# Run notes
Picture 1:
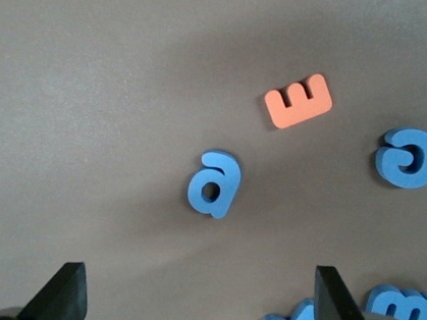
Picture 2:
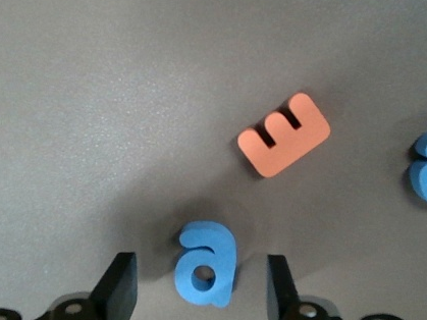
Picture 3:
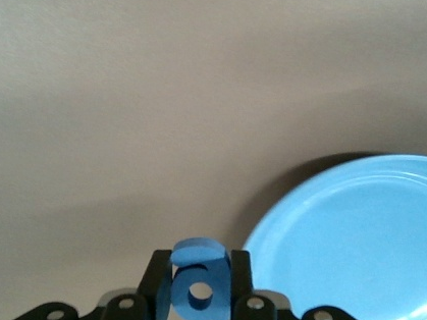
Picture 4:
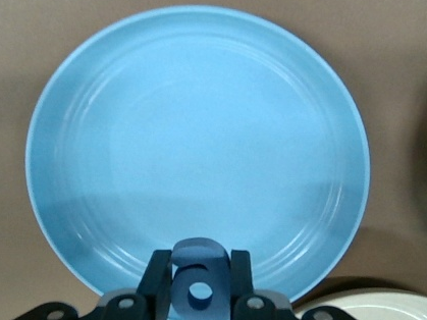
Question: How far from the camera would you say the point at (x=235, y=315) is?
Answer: 11.7 centimetres

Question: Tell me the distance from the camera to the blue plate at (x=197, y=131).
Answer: 24.0 centimetres

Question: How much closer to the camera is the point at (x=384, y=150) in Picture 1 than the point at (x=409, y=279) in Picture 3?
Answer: 7.2 centimetres

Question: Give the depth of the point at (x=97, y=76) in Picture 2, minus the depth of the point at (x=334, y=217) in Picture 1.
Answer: -6.7 centimetres

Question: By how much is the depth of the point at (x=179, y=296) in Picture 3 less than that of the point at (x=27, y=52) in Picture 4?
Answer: 7.8 centimetres

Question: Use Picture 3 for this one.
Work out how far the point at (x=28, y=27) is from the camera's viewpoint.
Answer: 23.1 centimetres

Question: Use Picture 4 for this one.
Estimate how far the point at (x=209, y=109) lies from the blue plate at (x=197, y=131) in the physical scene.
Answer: 1.6 centimetres

